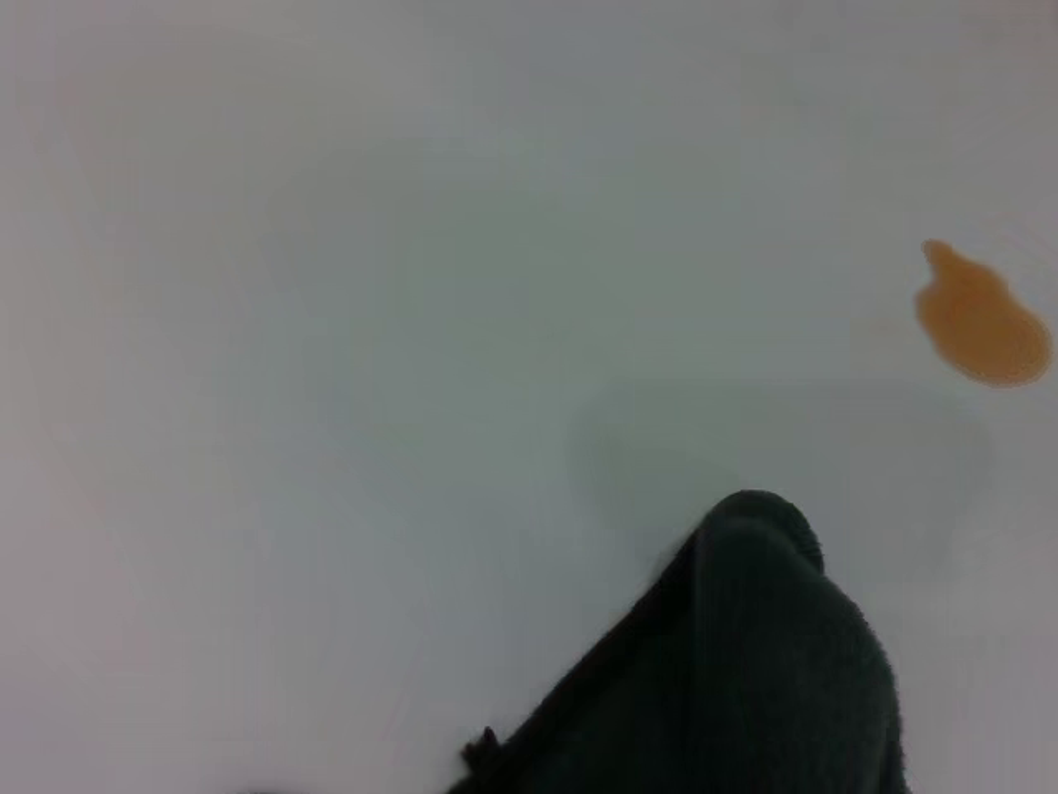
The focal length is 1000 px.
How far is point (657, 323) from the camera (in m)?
0.27
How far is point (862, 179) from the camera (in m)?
0.31
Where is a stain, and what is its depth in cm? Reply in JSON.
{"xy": [984, 323], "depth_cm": 27.9}
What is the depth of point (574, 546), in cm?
22.9
